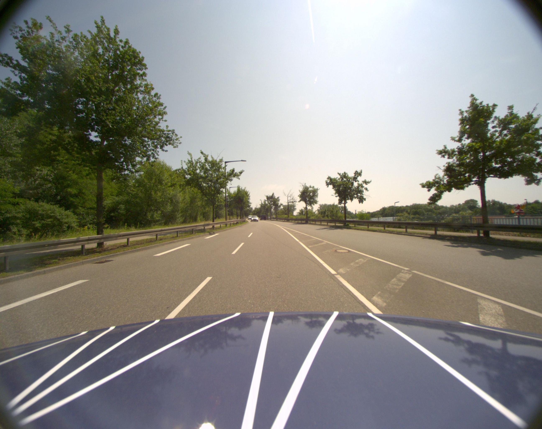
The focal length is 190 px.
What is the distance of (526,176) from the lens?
7.86 meters

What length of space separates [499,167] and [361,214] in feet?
51.5

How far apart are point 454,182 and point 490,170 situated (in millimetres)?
1342

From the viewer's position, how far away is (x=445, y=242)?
954cm

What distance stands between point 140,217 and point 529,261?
25055 mm

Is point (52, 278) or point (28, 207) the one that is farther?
point (28, 207)

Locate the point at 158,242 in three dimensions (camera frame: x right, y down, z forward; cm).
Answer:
(-692, 154, 1157)

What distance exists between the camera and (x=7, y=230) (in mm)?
12272

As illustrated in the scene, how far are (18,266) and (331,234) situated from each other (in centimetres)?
1569

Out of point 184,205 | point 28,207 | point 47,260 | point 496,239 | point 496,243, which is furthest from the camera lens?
point 184,205

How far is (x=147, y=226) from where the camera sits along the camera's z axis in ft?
67.5

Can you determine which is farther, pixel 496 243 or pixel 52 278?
pixel 496 243

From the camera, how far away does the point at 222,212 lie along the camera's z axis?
154 feet

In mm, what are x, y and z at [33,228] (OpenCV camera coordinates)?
(-14223, 725, 11326)

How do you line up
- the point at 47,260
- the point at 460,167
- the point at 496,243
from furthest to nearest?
the point at 460,167 → the point at 496,243 → the point at 47,260

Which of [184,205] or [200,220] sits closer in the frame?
[184,205]

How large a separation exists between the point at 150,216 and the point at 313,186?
82.7 ft

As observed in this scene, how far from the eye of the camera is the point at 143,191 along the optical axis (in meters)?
20.2

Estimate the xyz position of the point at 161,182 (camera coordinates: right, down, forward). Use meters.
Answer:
(-11.98, -3.68, 20.56)

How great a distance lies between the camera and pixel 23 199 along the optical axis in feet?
44.3

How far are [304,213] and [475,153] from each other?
4263cm

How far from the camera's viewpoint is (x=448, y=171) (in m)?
10.1

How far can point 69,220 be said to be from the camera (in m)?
13.1
